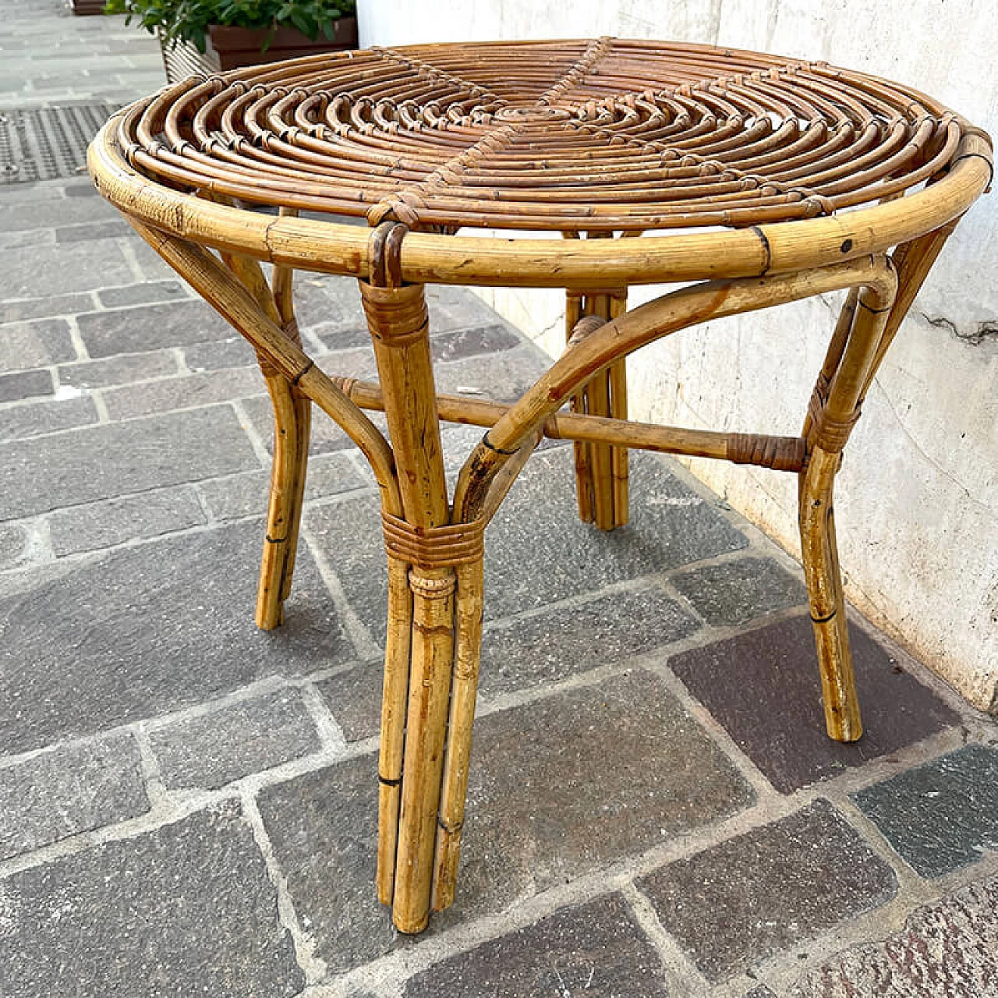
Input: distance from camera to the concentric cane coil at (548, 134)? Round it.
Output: Estimated at 1.08 m.
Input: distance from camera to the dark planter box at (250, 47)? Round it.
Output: Estimated at 2.65 m.
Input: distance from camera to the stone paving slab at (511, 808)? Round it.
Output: Estimated at 1.21 m.
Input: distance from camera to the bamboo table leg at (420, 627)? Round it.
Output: Estimated at 1.04 m.
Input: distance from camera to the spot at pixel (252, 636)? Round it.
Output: Estimated at 1.40 m.
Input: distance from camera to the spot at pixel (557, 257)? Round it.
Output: Estimated at 0.87 m.
